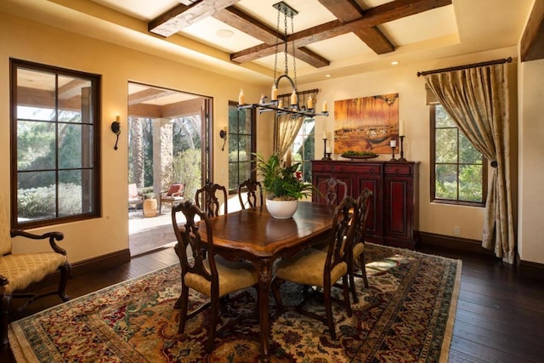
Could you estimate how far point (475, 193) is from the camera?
423cm

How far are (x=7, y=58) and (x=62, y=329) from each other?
2565mm

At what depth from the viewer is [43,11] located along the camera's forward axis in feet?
9.27

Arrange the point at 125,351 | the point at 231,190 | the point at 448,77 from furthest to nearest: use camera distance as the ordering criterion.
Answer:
the point at 231,190
the point at 448,77
the point at 125,351

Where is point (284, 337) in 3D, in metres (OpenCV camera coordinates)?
(0.09, 1.14, 2.18)

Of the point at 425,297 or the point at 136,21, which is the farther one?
the point at 136,21

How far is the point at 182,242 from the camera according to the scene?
7.22ft

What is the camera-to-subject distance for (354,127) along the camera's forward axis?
16.5ft

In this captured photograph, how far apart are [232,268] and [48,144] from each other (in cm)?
259

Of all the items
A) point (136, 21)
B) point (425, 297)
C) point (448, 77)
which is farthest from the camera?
point (448, 77)

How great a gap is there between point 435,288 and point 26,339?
3483 millimetres

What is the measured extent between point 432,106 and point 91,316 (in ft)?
16.1

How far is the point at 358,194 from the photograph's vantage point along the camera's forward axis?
182 inches

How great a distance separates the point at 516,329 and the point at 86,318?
3.40m

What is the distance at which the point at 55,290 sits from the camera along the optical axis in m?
3.03

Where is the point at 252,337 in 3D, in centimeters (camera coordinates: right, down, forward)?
(-14, 114, 217)

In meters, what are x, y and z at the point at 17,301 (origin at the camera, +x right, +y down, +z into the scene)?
(-2.37, 1.12, 2.78)

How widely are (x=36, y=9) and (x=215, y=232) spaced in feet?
8.87

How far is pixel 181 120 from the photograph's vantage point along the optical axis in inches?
362

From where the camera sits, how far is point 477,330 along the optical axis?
2270mm

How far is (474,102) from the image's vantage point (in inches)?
153

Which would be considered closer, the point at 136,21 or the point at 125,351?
the point at 125,351
